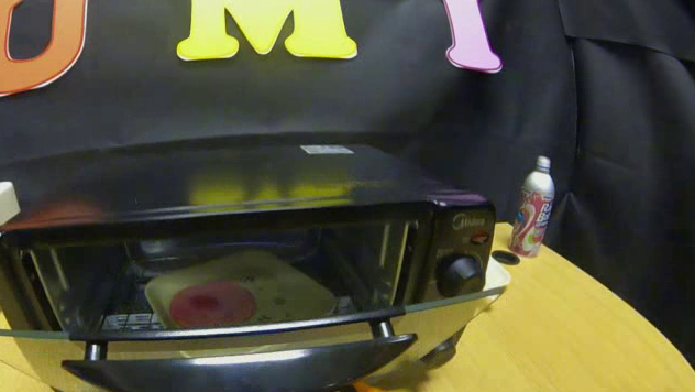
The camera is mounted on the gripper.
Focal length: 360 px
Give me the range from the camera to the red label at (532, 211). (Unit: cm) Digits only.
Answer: 51.0
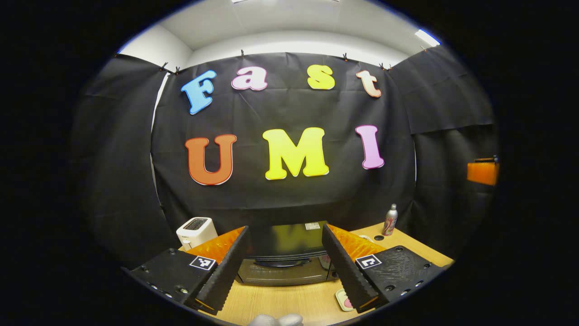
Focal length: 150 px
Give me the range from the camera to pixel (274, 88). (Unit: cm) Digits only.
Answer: 71.4
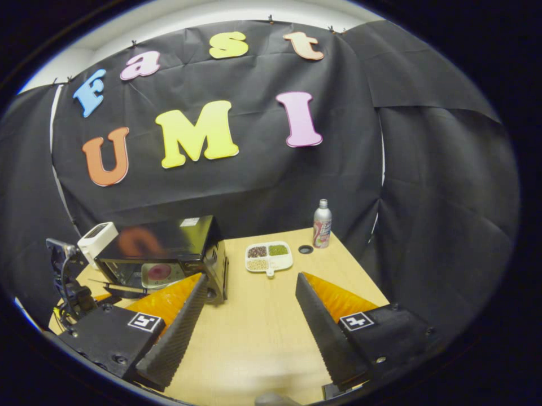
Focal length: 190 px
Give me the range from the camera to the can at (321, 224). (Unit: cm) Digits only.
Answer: 61.5
